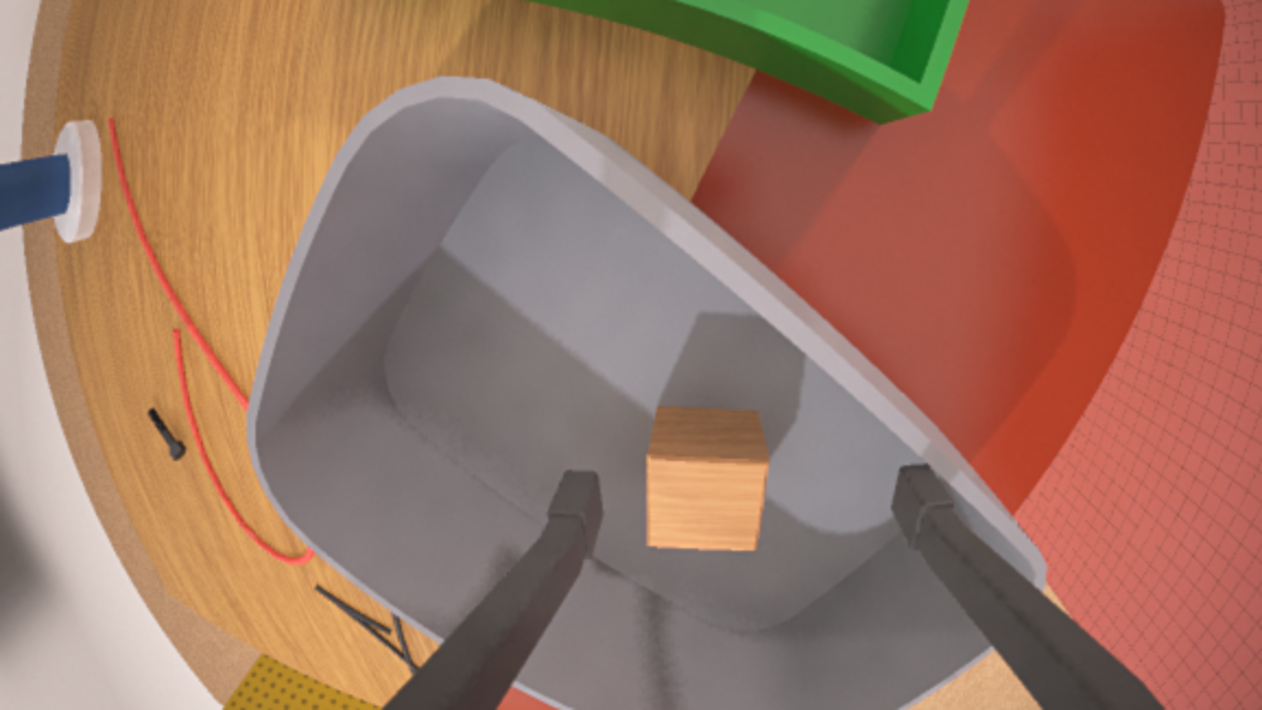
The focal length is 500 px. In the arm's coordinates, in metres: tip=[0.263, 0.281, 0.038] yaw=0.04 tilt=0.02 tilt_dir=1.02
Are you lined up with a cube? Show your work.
Cube: at (706, 479)
Going straight down, the gripper lands at: (732, 374)
Gap right in the image ≈ -0.010 m
Gap up in the image ≈ -0.020 m
Image right, in the arm's axes = (cos(yaw), sin(yaw)) = (cos(0.04), sin(0.04)) = (0.999, 0.040)
Image up, in the arm's axes = (-sin(yaw), cos(yaw)) = (-0.040, 0.999)
Move = gap right × image right + gap up × image up = -0.010 × (0.999, 0.040) + (-0.020) × (-0.040, 0.999) = (-0.009, -0.020) m
Target = tip + move = (0.263, 0.281) + (-0.009, -0.020) = (0.254, 0.261) m
Length of the move = √((-0.009)² + (-0.020)²) = 0.022 m
Lined up (within 0.02 m)? 0.022 ≥ 0.02, so no
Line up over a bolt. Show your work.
Bolt: at (169, 435)
Going straight down, the gripper lands at: (732, 374)
Gap right in the image ≈ -0.373 m
Gap up in the image ≈ -0.048 m
Image right, in the arm's axes = (cos(yaw), sin(yaw)) = (cos(0.04), sin(0.04)) = (0.999, 0.040)
Image up, in the arm's axes = (-sin(yaw), cos(yaw)) = (-0.040, 0.999)
Move = gap right × image right + gap up × image up = -0.373 × (0.999, 0.040) + (-0.048) × (-0.040, 0.999) = (-0.371, -0.063) m
Target = tip + move = (0.263, 0.281) + (-0.371, -0.063) = (-0.108, 0.218) m
Length of the move = √((-0.371)² + (-0.063)²) = 0.376 m
Lined up to begin with (within 0.02 m)? 0.376 ≥ 0.02, so no
